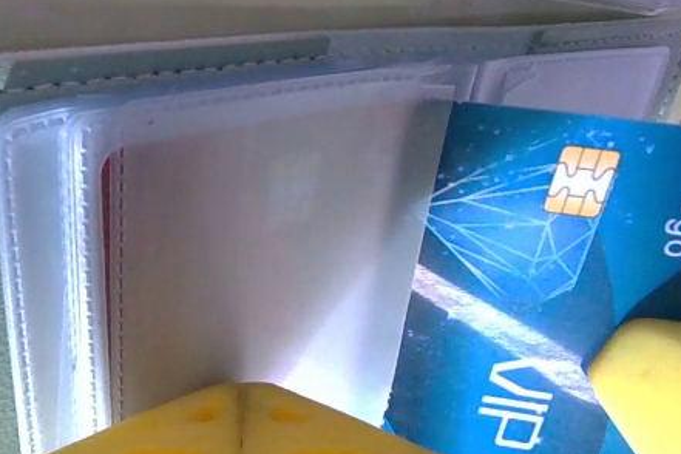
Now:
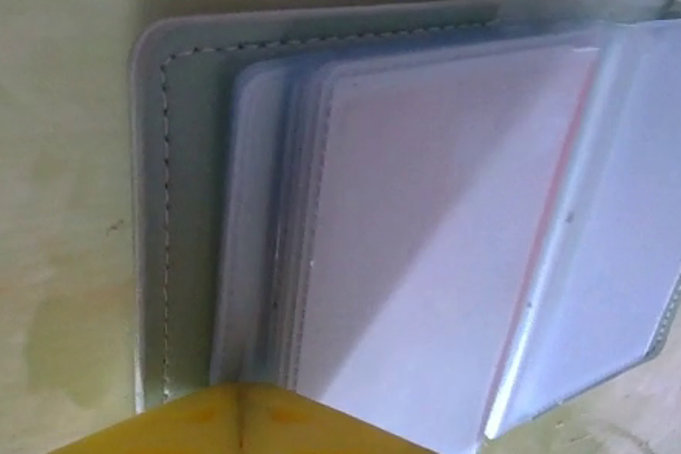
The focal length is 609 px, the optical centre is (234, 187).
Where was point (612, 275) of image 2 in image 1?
hidden
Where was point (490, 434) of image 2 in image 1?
out of view
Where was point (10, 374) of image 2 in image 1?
out of view
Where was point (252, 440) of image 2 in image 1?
on the gripper
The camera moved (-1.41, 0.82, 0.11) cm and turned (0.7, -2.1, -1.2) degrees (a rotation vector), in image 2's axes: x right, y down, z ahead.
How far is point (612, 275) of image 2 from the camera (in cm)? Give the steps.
In image 1: hidden, so can't triangulate
Estimated depth ≈ 13.5 cm
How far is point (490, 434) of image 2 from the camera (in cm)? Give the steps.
In image 1: out of view, so can't triangulate
Estimated depth ≈ 13.8 cm
